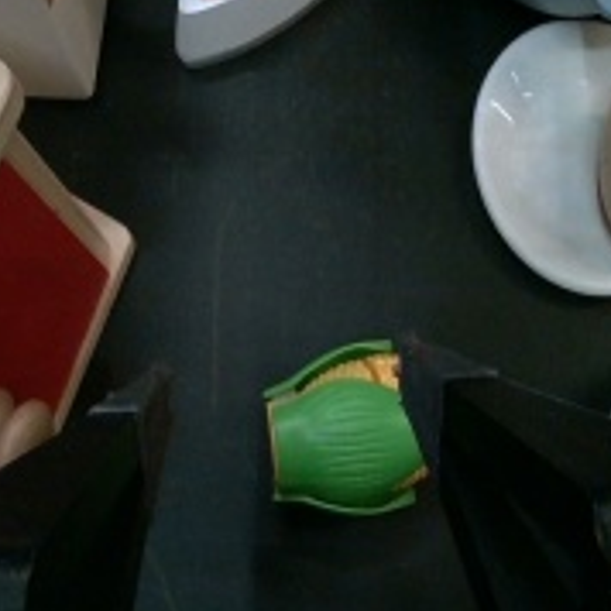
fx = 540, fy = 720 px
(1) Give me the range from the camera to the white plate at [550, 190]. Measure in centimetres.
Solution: 22.8 cm
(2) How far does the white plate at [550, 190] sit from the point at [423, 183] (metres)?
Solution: 0.052 m
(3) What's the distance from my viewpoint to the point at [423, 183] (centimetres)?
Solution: 23.2 cm
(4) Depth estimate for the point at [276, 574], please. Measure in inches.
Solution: 8.3 in
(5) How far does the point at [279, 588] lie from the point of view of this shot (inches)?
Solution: 8.2 in
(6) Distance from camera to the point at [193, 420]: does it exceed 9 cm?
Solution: yes
